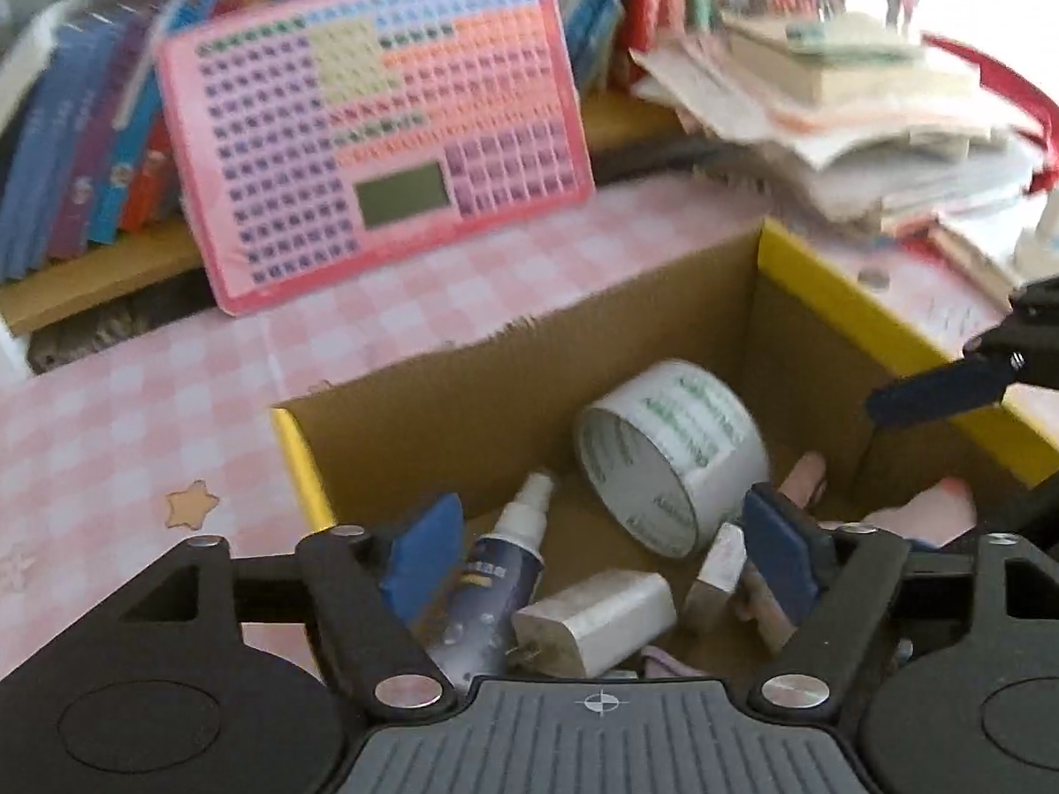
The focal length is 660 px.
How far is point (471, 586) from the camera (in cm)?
25.9
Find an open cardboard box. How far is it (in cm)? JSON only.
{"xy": [515, 375], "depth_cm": 27.6}
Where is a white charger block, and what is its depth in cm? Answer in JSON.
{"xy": [604, 618], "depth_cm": 23.3}
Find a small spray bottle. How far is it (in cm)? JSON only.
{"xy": [506, 561], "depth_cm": 26.9}
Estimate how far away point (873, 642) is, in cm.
6.8
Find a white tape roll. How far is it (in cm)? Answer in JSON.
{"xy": [674, 454], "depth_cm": 25.7}
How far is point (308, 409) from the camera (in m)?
0.23
